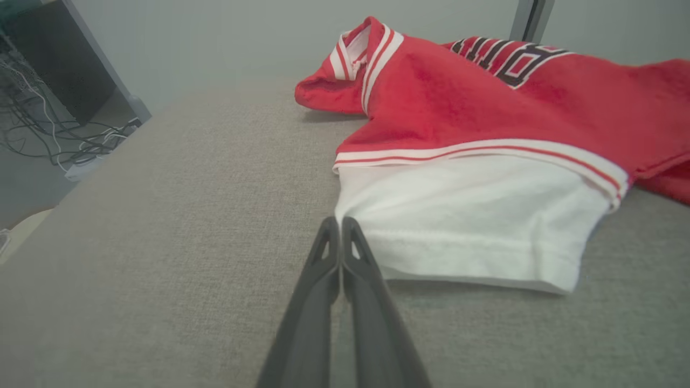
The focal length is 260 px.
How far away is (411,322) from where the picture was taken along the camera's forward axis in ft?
0.40

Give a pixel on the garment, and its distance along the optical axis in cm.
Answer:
(474, 107), 15.6 cm

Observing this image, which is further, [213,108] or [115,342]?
[213,108]

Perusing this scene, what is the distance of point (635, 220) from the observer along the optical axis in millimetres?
137

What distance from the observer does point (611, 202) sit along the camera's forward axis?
0.378 ft

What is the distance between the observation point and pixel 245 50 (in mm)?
602

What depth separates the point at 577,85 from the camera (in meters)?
0.15

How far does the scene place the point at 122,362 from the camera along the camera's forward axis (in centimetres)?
12.8

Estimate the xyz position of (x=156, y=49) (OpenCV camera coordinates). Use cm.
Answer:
(-44.8, -37.5, 61.3)

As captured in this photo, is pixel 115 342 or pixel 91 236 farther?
pixel 91 236

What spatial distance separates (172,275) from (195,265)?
1.5 centimetres

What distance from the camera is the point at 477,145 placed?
0.462 ft

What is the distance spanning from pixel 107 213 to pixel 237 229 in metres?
0.13

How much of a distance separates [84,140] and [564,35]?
1635 mm

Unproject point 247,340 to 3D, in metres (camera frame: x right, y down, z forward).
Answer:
(-0.046, 0.065, 0.127)

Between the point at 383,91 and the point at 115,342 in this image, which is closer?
the point at 115,342

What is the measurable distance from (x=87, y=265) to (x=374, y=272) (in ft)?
0.68

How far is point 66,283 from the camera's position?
0.543 ft
